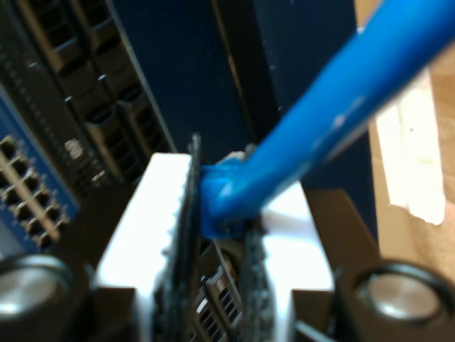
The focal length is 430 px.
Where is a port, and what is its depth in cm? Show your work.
Pixel: (7, 144)
Endpoints: (3, 139), (13, 154)
Size in the image = sqrt((13 - 3)^2 + (154 - 139)^2) = 18 px
Actual size ≈ 1.1 cm
Distance = focal length * actual size / size in the image = 430 * 1.1 / 18 = 26.3 cm
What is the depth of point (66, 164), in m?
0.294
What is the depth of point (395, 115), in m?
0.330
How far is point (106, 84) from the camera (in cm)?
29.7
